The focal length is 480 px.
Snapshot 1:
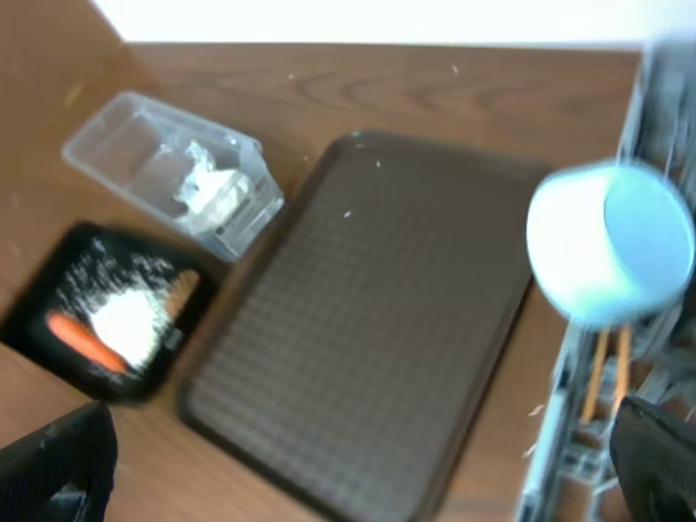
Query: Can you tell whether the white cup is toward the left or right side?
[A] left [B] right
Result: [B] right
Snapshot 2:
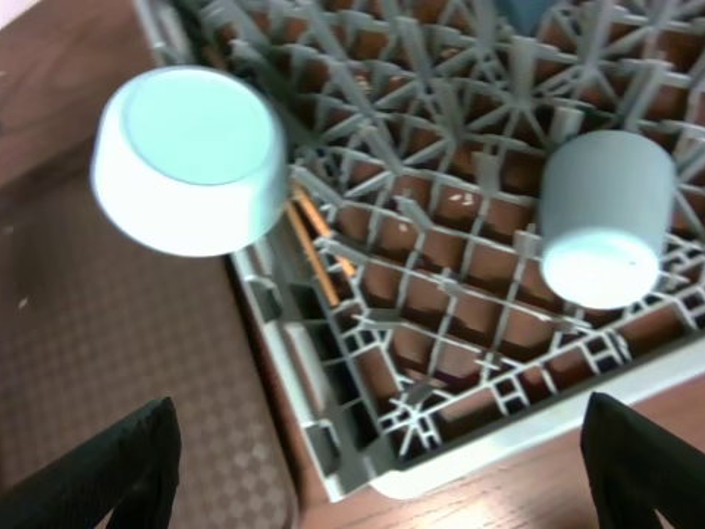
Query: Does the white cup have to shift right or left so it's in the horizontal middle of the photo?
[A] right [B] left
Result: [A] right
